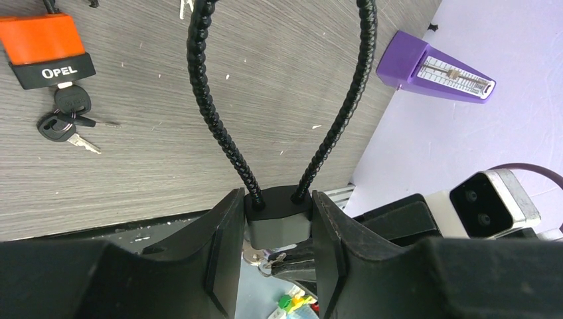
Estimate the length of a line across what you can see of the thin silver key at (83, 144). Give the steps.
True size ~ 2.8 cm
Opposite edges: (70, 136), (98, 153)
Apparent size = sqrt((98 - 70)**2 + (153 - 136)**2) = 33 px
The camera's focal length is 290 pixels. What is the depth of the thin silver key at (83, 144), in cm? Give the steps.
Depth = focal length * true size / apparent size = 290 * 2.8 / 33 = 24.6 cm
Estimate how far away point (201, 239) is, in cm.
7.9
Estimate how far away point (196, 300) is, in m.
0.06
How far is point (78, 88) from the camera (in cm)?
21.7
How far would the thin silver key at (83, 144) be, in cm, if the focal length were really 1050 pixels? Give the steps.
Depth = focal length * true size / apparent size = 1050 * 2.8 / 33 = 89.1 cm
